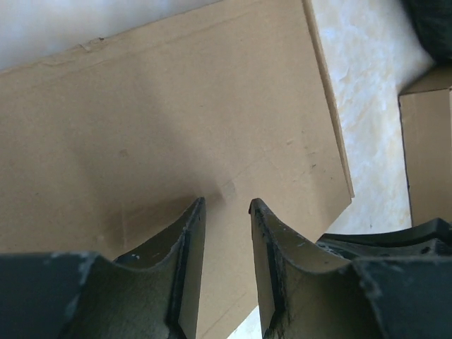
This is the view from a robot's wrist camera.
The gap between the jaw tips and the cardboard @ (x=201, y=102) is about 5.9 centimeters.
